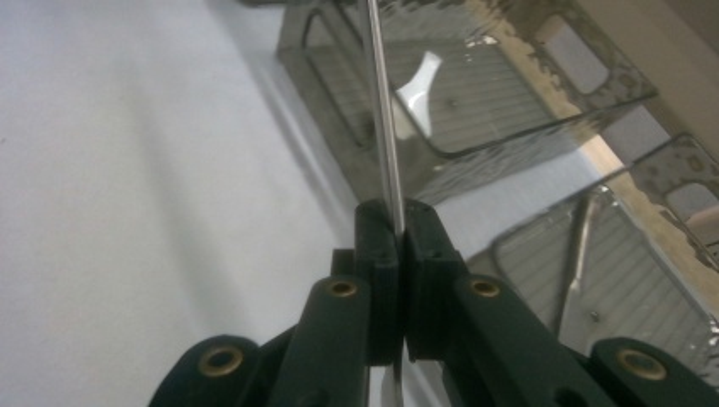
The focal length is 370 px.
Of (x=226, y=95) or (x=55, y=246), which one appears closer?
(x=55, y=246)

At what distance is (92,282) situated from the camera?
0.515ft

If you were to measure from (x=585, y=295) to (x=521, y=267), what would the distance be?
2.27 inches

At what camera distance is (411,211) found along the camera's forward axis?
95 mm

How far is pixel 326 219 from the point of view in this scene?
21.4 centimetres

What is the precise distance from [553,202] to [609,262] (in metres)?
0.063

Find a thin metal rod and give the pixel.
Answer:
[384,144]

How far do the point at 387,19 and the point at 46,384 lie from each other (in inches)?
11.70

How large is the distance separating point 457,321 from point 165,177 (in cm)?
17.4

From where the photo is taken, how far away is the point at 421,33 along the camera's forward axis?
1.076ft

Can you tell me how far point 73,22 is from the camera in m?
0.213

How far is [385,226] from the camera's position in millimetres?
89

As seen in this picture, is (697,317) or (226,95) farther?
(697,317)

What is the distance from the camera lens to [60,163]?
0.572 feet

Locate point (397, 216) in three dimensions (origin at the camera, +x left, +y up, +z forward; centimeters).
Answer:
(-0.9, -0.3, 8.8)

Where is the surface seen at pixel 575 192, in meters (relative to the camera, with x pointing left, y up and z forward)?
(-0.189, 0.010, 0.319)

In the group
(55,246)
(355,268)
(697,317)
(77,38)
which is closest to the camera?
(355,268)

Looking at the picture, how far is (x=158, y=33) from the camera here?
0.762 feet
